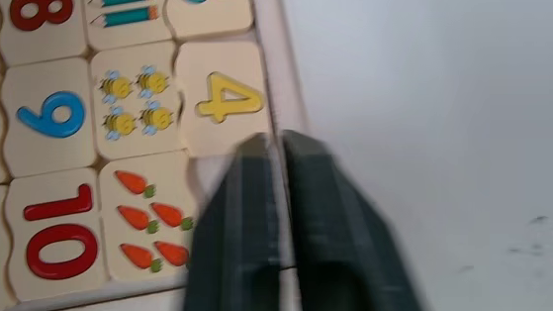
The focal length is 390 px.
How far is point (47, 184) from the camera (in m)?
0.118
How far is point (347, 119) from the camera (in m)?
0.126
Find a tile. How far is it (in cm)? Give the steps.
Location: (50, 127)
Endpoints: (42, 63), (51, 170)
Span in pixels = √((51 - 42)² + (170 - 63)²) = 107 px
Real span ≈ 3.5 cm
Distance = focal length × real span / span in pixels = 390 × 3.5 / 107 = 12.8 cm
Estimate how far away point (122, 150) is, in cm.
12.0
